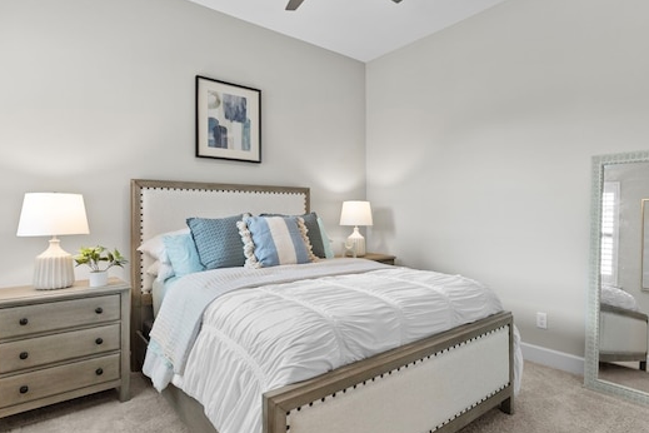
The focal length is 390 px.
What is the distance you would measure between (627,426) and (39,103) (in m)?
4.11

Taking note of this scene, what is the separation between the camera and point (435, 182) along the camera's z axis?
3.76 m

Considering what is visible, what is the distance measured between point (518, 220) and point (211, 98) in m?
2.79

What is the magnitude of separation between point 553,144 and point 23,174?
12.3 ft

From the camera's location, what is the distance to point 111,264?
102 inches

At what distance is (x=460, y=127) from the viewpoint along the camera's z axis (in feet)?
11.6

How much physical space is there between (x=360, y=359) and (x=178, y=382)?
101cm

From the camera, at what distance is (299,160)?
158 inches

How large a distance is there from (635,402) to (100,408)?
329 centimetres

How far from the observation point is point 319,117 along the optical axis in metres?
4.15

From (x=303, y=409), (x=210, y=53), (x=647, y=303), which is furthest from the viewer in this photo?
(x=210, y=53)

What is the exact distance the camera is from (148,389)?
8.69 ft

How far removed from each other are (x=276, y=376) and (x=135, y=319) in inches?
79.8

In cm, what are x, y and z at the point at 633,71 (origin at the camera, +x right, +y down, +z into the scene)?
(207, -97, 248)

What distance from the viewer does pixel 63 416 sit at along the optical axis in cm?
232

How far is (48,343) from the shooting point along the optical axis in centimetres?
225

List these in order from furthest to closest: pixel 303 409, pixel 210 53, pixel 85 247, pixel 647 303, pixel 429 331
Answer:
pixel 210 53 → pixel 85 247 → pixel 647 303 → pixel 429 331 → pixel 303 409

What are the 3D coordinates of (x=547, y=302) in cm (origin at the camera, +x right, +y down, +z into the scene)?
(174, 67, 294)

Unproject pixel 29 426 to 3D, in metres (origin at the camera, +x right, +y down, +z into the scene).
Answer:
(-1.61, 1.15, 2.21)

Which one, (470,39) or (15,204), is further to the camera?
(470,39)

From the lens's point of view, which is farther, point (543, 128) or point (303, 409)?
point (543, 128)

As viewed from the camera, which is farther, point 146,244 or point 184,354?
point 146,244

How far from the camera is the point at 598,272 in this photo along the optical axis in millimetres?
2565
